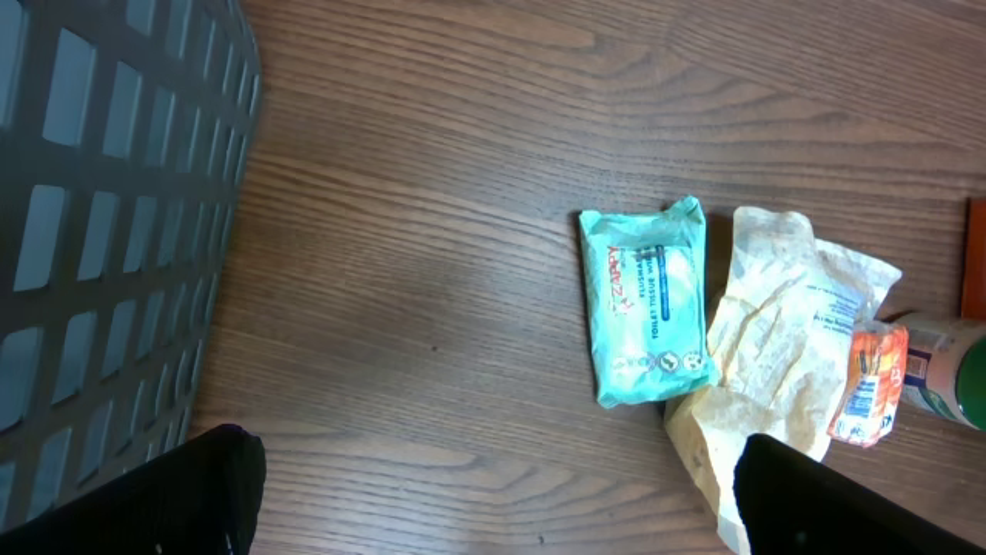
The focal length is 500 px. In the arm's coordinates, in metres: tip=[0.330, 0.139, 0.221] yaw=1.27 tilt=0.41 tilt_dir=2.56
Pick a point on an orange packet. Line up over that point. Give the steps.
Orange packet: pixel (860, 424)
Where the gripper would land: (453, 307)
Gap right in the picture: about 0.254 m
Gap up in the picture: about -0.071 m
Picture right, in the arm's axes = (cos(yaw), sin(yaw)) = (cos(1.27), sin(1.27)) = (0.296, 0.955)
Picture up, in the arm's axes = (-sin(yaw), cos(yaw)) = (-0.955, 0.296)
Move = gap right * picture right + gap up * picture up = 0.254 * (0.296, 0.955) + (-0.071) * (-0.955, 0.296) = (0.143, 0.222) m
Goal = tip + move = (0.330, 0.139) + (0.143, 0.222) = (0.473, 0.361) m
Length of the move = sqrt(0.143^2 + 0.222^2) = 0.264 m
Lined up to begin with (within 0.02 m)? 0.264 >= 0.02, so no
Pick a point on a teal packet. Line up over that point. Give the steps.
Teal packet: pixel (641, 248)
Where the gripper would land: (453, 307)
Gap right in the picture: about 0.114 m
Gap up in the picture: about 0.038 m
Picture right, in the arm's axes = (cos(yaw), sin(yaw)) = (cos(1.27), sin(1.27)) = (0.296, 0.955)
Picture up, in the arm's axes = (-sin(yaw), cos(yaw)) = (-0.955, 0.296)
Move = gap right * picture right + gap up * picture up = 0.114 * (0.296, 0.955) + 0.038 * (-0.955, 0.296) = (-0.003, 0.120) m
Goal = tip + move = (0.330, 0.139) + (-0.003, 0.120) = (0.327, 0.259) m
Length of the move = sqrt((-0.003)^2 + 0.120^2) = 0.120 m
Lined up to begin with (within 0.02 m)? 0.120 >= 0.02, so no
